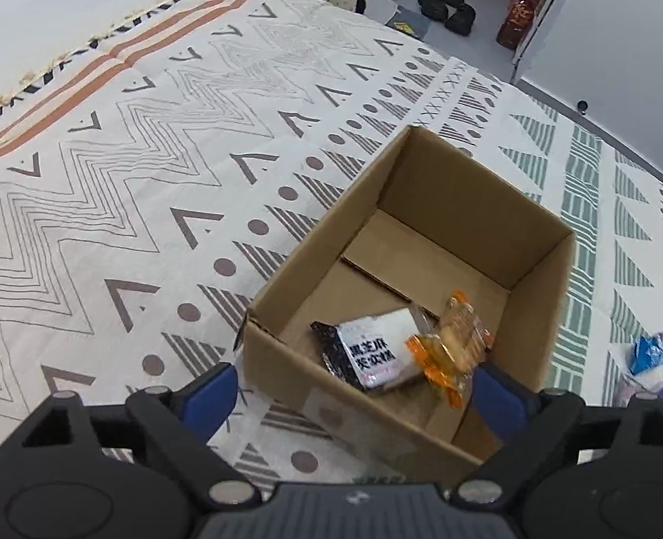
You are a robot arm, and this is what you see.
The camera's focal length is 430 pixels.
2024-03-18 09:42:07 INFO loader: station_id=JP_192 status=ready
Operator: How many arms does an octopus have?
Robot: Eight arms
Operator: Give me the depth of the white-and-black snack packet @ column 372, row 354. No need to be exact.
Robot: Approximately 26 cm
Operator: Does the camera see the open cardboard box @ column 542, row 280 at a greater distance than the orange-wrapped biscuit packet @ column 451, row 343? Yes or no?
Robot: Yes
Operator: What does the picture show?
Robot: A gripper is poised over an open cardboard box holding two wrapped snacks, set on a cloth with geometric patterns.
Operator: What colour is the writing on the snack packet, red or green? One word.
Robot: Black
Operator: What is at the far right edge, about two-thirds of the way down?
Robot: Blue and white plastic-looking packaging
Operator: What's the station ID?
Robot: The station ID is JP_192.
